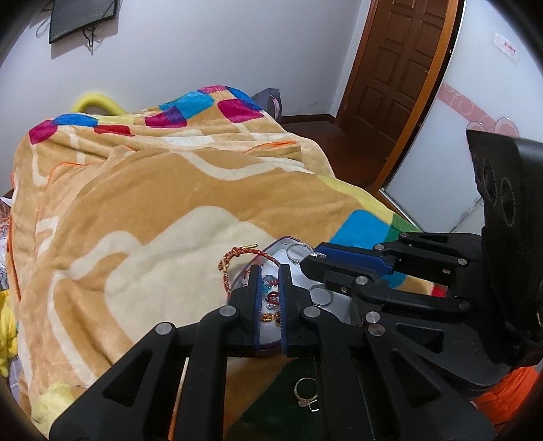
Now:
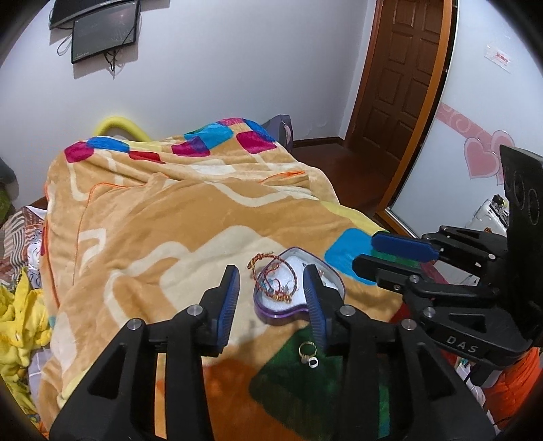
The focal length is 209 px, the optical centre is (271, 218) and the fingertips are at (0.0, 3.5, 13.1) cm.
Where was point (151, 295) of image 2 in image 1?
[92, 307]
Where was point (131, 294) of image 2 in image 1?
[72, 304]
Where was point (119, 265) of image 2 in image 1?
[61, 265]
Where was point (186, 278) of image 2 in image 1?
[135, 282]
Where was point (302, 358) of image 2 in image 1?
[299, 401]
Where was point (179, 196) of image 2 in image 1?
[135, 170]
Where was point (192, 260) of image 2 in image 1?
[145, 255]
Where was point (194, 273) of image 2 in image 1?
[146, 274]
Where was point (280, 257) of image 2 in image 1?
[266, 253]
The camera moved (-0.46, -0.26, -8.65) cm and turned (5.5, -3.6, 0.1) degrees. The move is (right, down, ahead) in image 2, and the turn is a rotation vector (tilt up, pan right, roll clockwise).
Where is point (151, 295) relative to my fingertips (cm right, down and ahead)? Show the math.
In image 1: (92, 307)
Lens distortion: too large to triangulate
Depth ≈ 20.8 cm
Right of the camera ≈ -14.4 cm
Down from the camera ≈ 9.2 cm
From the fingertips = (right, down, depth) - fingertips = (-14.4, 9.2, 20.8) - (0.0, 3.5, 13.1) = (-14.4, 5.7, 7.7) cm
Between the fingers? no
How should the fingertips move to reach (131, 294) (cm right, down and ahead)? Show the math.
In image 1: (72, 304)
Lens distortion: too large to triangulate
Depth ≈ 19.9 cm
Right of the camera ≈ -17.0 cm
Down from the camera ≈ 9.2 cm
From the fingertips = (right, down, depth) - fingertips = (-17.0, 9.2, 19.9) - (0.0, 3.5, 13.1) = (-17.0, 5.7, 6.8) cm
Between the fingers? no
